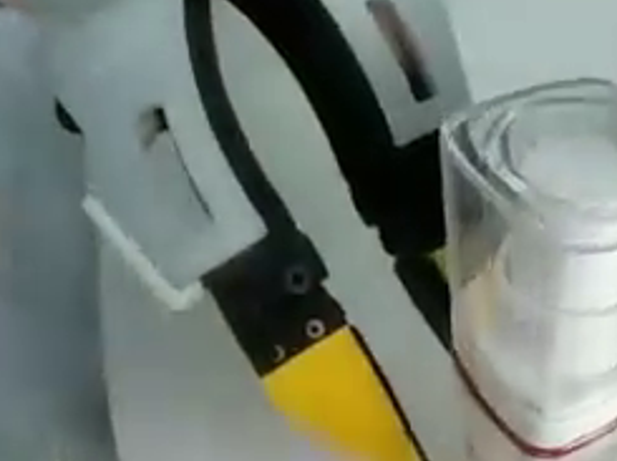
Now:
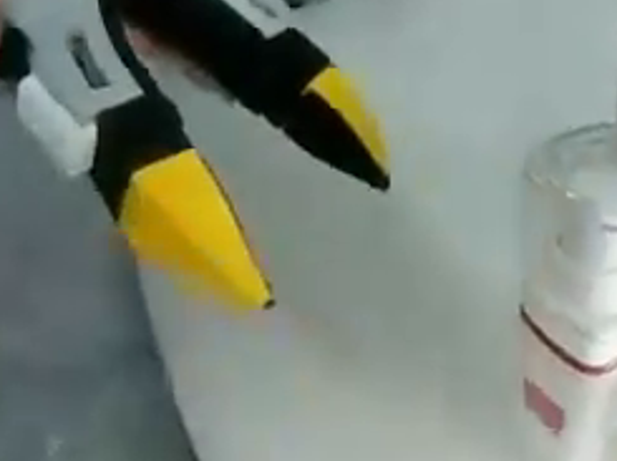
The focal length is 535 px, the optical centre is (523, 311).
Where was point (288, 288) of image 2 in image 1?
hidden
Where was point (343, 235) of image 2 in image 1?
[317, 216]
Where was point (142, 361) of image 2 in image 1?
[91, 335]
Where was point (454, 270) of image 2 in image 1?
hidden
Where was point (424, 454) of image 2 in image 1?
out of view
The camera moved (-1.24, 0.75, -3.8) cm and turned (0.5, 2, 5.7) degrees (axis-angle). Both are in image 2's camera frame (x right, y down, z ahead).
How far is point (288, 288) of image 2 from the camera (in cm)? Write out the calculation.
Same point in image 1: hidden, so can't triangulate
Depth ≈ 24.0 cm
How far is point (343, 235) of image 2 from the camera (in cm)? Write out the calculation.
Same point in image 1: (317, 216)
Lens distortion: too large to triangulate
Depth ≈ 26.3 cm
